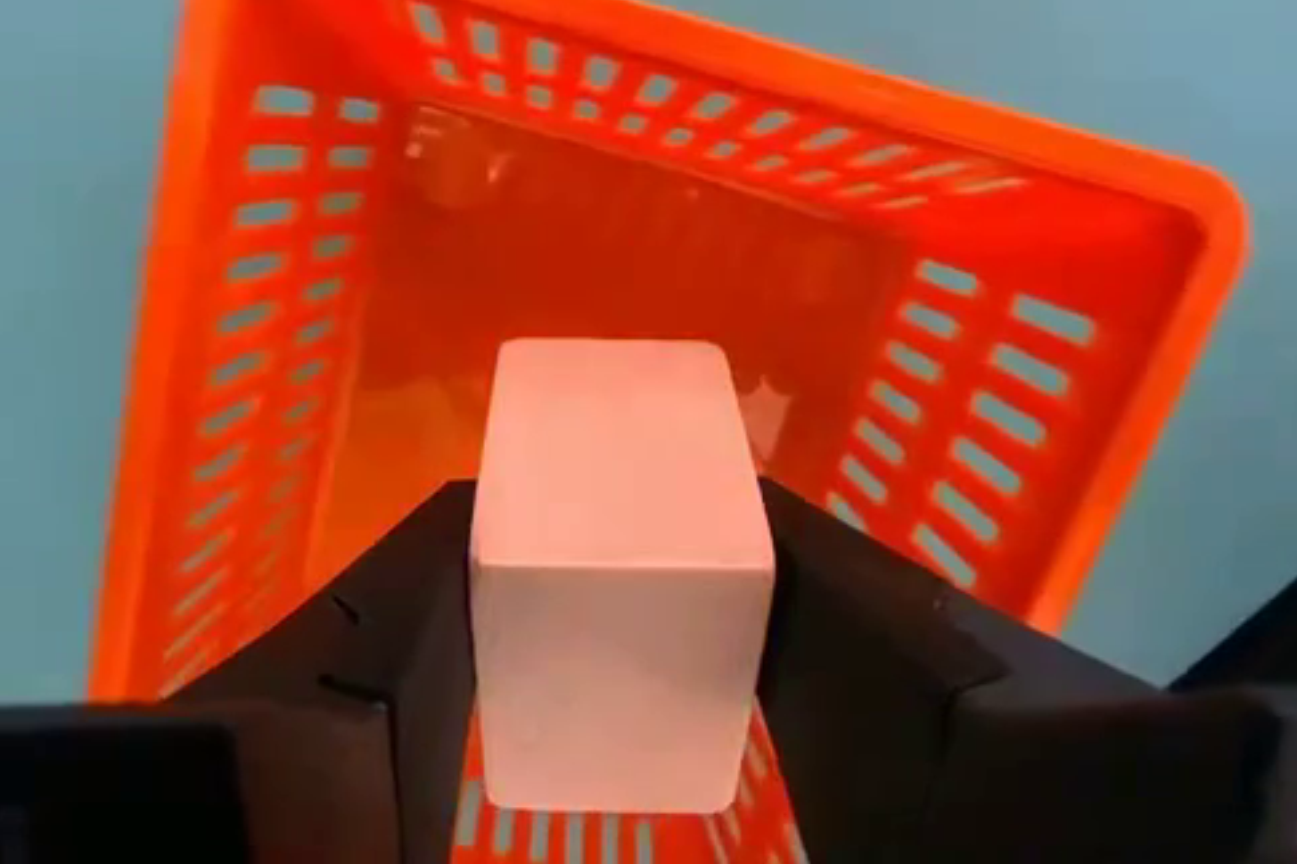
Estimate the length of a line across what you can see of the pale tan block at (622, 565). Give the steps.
Actual span ≈ 6.1 cm
Edges: (616, 815), (628, 341)
Span in the image = sqrt((628 - 616)^2 + (815 - 341)^2) = 474 px
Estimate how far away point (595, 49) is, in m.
0.097
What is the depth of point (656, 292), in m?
0.150
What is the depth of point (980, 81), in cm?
14.1
